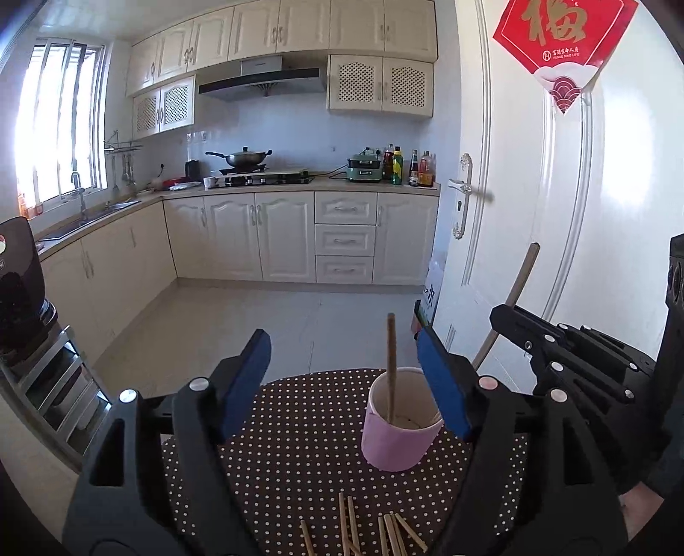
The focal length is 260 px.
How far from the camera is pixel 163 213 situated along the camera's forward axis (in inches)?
64.42

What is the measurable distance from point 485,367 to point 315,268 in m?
1.379

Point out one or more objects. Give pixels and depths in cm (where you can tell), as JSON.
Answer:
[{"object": "brown polka-dot desk", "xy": [299, 432], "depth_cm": 27.4}, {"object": "white door", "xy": [535, 180], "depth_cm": 39.7}, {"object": "pink cup", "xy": [400, 428]}]

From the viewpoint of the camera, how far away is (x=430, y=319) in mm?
1180

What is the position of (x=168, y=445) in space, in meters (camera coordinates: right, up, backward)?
(-0.223, -0.231, -0.218)

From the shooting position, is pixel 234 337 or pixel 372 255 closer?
pixel 234 337

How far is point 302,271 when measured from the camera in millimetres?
1823

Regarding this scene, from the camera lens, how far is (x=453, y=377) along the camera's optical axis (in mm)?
79

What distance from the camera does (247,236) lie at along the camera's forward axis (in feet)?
5.646

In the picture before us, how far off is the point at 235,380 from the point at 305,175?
6.053ft

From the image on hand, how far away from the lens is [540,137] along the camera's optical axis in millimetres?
355

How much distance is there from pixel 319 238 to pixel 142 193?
1674mm

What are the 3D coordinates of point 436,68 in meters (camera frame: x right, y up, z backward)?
(0.630, 1.334, -1.357)

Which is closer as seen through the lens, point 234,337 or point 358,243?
point 234,337

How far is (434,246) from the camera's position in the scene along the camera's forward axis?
5.458 ft

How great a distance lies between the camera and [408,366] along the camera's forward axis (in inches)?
48.19

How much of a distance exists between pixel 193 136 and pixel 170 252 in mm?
1031

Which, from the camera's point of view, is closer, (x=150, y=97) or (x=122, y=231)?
(x=122, y=231)
